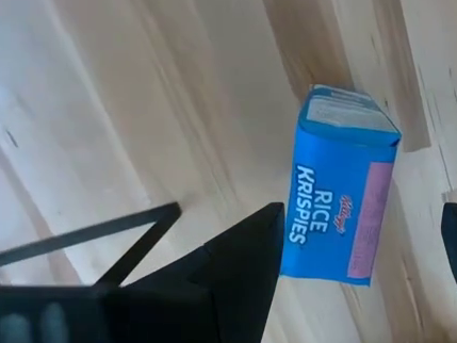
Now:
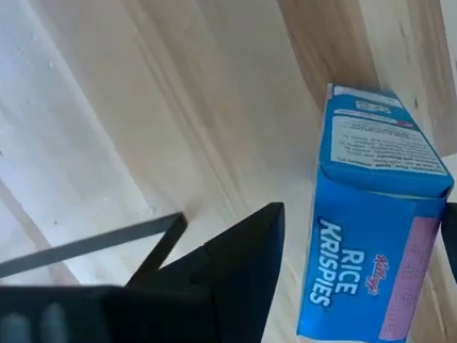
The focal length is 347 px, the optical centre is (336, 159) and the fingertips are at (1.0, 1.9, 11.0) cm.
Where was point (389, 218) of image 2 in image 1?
[352, 163]
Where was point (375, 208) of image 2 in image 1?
[339, 154]
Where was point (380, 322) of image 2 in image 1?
[348, 260]
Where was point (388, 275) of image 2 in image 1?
[352, 214]
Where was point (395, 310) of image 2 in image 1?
[359, 248]
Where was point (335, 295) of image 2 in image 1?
[309, 233]
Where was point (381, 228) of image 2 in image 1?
[346, 171]
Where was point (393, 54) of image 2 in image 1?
[366, 61]
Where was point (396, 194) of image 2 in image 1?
[358, 143]
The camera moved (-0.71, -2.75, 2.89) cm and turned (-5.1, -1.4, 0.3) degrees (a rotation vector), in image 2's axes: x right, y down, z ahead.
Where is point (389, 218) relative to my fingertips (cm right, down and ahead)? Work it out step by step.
Match in image 1: (352, 163)
Lens distortion: small
Without the rotation = (352, 163) rotated by (5.1, 1.4, -0.3) degrees = (361, 132)
Disparity in y = 132 − 218 = -86 px
Pixels from centre = 132 − 159 = -27 px
Depth = (focal length × move down − pixels from centre × move ahead) ÷ disparity = (347 × (-2.75) − (-27) × 2.89) ÷ (-86) = (-954.25 − (-78.03)) ÷ (-86) = -876.22 ÷ (-86) = 10.2 cm
Right of the camera = (x − centre x) × depth ÷ focal length = (389 − 336) × 10.2 ÷ 347 = 1.6 cm
Down from the camera = (y − centre y) × depth ÷ focal length = (218 − 159) × 10.2 ÷ 347 = 1.7 cm
From the fingertips = (right, down, depth) − fingertips = (1.6, 1.7, 10.2) − (1.0, 1.9, 11.0) = (0.6, -0.2, -0.8) cm
Between the fingers? yes
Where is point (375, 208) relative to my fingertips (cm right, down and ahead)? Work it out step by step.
Match in image 1: (339, 154)
Lens distortion: small
Without the rotation = (339, 154) rotated by (5.1, 1.4, -0.3) degrees = (347, 123)
Disparity in y = 123 − 208 = -85 px
Pixels from centre = 123 − 159 = -36 px
Depth = (focal length × move down − pixels from centre × move ahead) ÷ disparity = (347 × (-2.75) − (-36) × 2.89) ÷ (-85) = (-954.25 − (-104.04)) ÷ (-85) = -850.21 ÷ (-85) = 10.0 cm
Right of the camera = (x − centre x) × depth ÷ focal length = (375 − 336) × 10.0 ÷ 347 = 1.1 cm
Down from the camera = (y − centre y) × depth ÷ focal length = (208 − 159) × 10.0 ÷ 347 = 1.4 cm
From the fingertips = (right, down, depth) − fingertips = (1.1, 1.4, 10.0) − (1.0, 1.9, 11.0) = (0.1, -0.5, -1.0) cm
Between the fingers? yes
